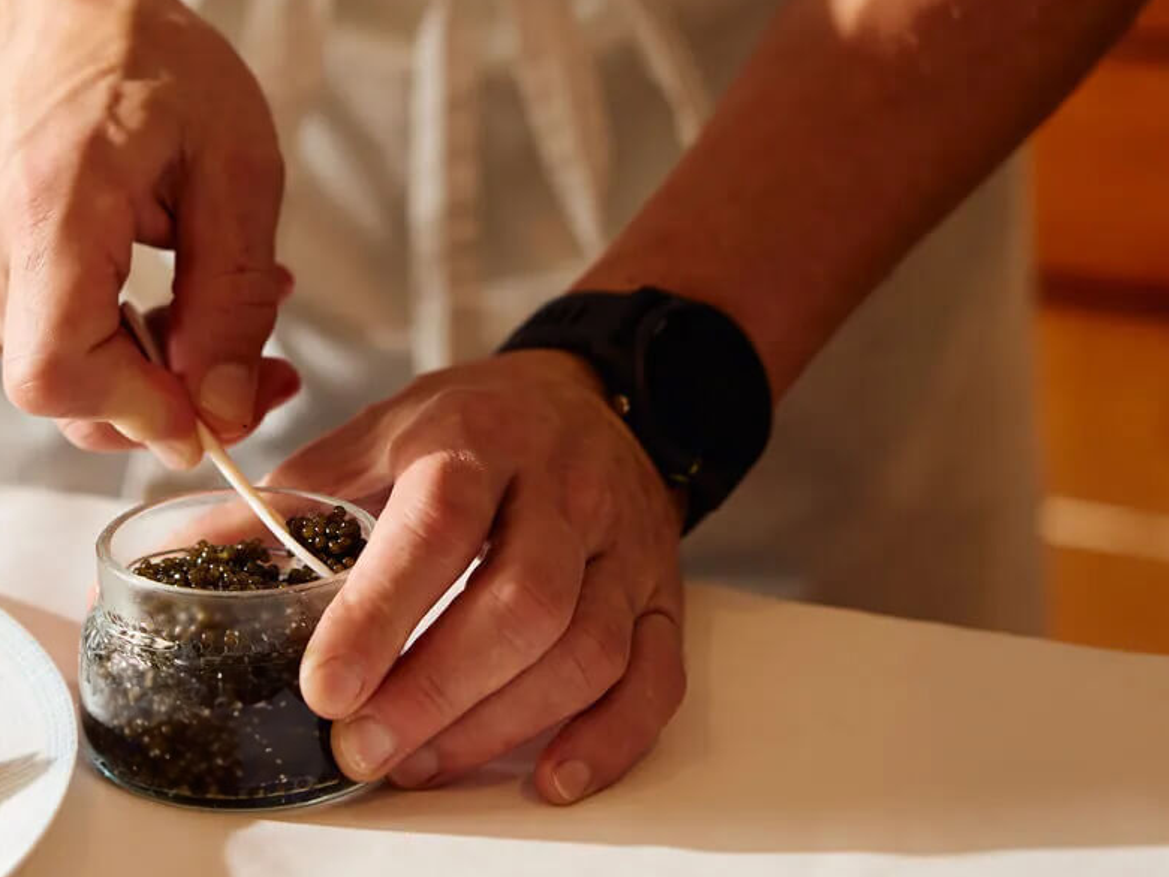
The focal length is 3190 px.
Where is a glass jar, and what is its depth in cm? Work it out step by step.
Pixel: (205, 665)
Edge pixels: (183, 496), (226, 808)
Apparent size = √((226 − 183)² + (808 − 496)²) = 315 px
Physical size ≈ 7.6 cm
Depth = focal length × physical size ÷ apparent size = 3190 × 7.6 ÷ 315 = 77.0 cm
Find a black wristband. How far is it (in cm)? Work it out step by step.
Pixel: (668, 383)
Edge pixels: (568, 295), (755, 461)
Apparent size = √((755 − 568)² + (461 − 295)²) = 250 px
Physical size ≈ 7.1 cm
Depth = focal length × physical size ÷ apparent size = 3190 × 7.1 ÷ 250 = 90.6 cm
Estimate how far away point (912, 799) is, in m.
0.78
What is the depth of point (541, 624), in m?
0.79
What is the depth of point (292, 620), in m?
0.76
